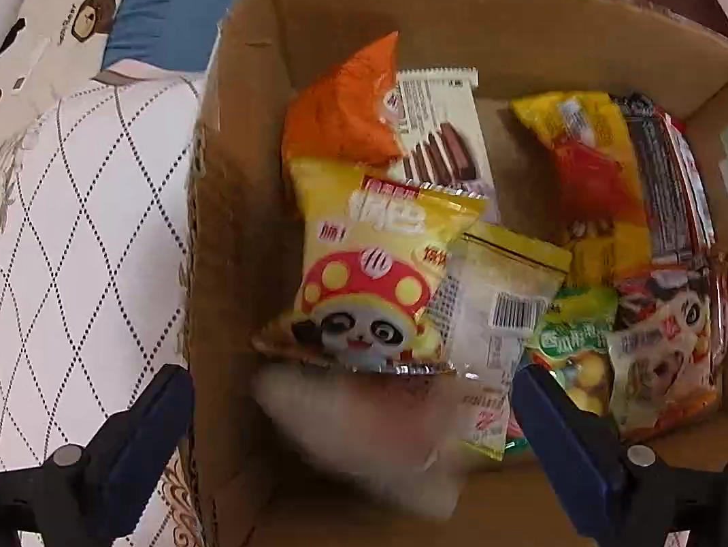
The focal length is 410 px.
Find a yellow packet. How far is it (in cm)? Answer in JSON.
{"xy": [376, 238], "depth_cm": 15.0}
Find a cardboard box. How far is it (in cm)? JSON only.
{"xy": [274, 522], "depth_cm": 13.4}
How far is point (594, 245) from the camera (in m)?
0.19
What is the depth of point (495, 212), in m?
0.20
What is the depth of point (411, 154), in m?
0.20
